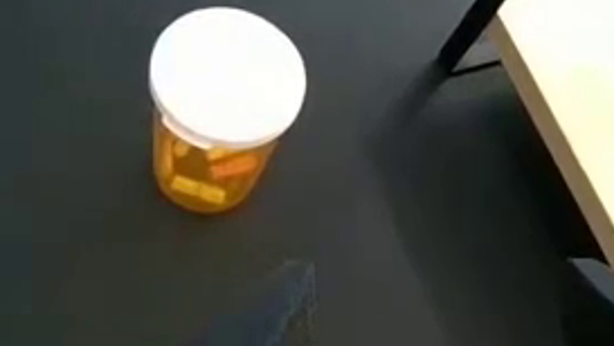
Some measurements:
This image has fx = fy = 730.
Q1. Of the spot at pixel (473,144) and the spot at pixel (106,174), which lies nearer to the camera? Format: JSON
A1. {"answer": "spot at pixel (106,174)"}

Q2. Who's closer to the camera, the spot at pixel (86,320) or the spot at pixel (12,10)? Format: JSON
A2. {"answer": "spot at pixel (86,320)"}

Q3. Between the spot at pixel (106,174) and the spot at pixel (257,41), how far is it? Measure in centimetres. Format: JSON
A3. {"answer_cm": 8.0}

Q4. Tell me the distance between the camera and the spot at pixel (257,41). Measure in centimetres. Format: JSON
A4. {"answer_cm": 22.3}

